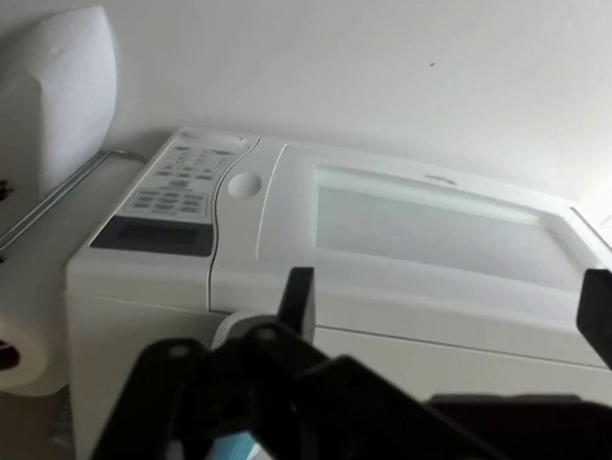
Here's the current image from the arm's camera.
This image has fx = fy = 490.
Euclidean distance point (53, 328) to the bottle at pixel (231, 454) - 18.1 centimetres
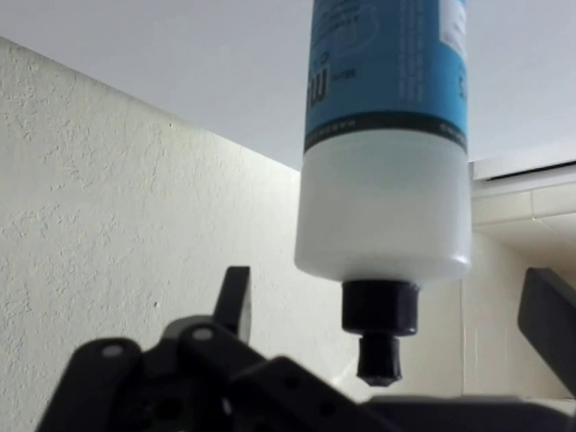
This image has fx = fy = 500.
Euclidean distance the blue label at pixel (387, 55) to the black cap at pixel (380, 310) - 8.7 centimetres
